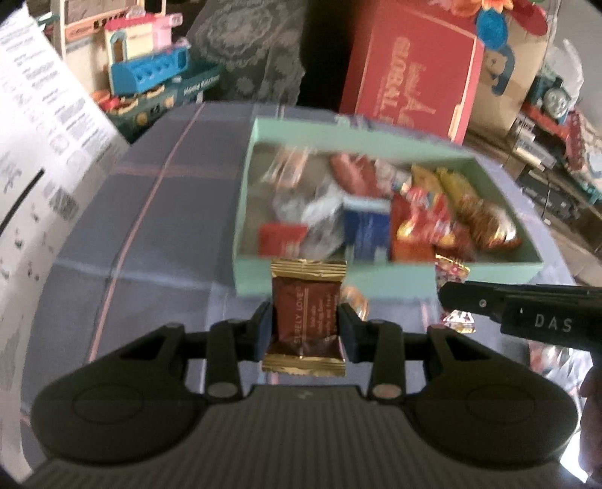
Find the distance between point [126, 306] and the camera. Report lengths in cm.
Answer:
21.8 centimetres.
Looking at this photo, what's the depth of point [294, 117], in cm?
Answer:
49.7 centimetres.
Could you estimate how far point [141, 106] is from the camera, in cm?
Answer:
56.4 centimetres.
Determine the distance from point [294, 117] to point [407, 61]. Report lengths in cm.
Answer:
34.4 centimetres.
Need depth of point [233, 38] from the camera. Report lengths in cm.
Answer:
79.6 centimetres.
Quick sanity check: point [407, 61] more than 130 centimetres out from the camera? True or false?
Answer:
False.
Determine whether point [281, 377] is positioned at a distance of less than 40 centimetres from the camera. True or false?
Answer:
True.
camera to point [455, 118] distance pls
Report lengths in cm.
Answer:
60.2 centimetres.
